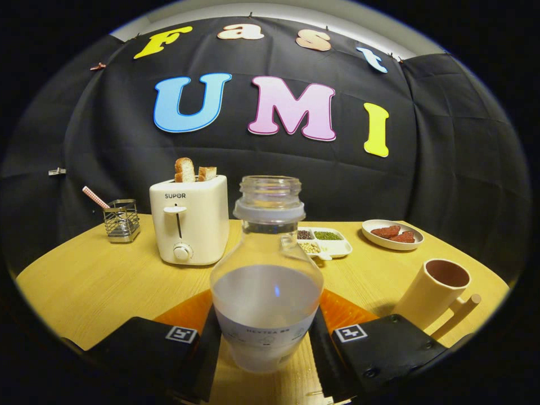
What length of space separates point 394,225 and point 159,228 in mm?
638

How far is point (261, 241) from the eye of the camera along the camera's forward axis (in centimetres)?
8.4

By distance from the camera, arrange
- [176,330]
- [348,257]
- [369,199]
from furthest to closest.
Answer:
[369,199]
[348,257]
[176,330]

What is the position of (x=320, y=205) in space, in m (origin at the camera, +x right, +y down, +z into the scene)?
(0.204, 0.013, 0.719)

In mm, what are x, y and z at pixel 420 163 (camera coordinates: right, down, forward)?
(854, -264, 764)

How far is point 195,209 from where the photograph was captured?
0.263 meters

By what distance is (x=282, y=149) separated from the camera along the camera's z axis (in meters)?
0.639

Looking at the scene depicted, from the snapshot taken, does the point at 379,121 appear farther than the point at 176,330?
Yes

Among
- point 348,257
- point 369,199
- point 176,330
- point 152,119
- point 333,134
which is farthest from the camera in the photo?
point 369,199

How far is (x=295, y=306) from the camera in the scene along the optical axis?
0.074m

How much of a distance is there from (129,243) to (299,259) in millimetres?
430

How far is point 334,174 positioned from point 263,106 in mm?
404

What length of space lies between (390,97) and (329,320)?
1.131 metres

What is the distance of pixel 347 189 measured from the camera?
28.59 inches

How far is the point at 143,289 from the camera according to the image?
0.194 meters

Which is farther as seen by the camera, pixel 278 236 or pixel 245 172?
pixel 245 172

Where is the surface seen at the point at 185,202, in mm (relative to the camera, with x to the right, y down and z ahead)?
(-126, -1, 256)

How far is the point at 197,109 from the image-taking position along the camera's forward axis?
0.545 meters

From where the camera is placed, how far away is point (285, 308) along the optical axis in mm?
73

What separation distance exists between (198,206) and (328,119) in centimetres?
64.1

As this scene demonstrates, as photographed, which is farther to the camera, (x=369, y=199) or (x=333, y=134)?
(x=369, y=199)

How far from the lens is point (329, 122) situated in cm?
64.5

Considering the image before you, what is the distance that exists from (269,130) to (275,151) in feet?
0.290
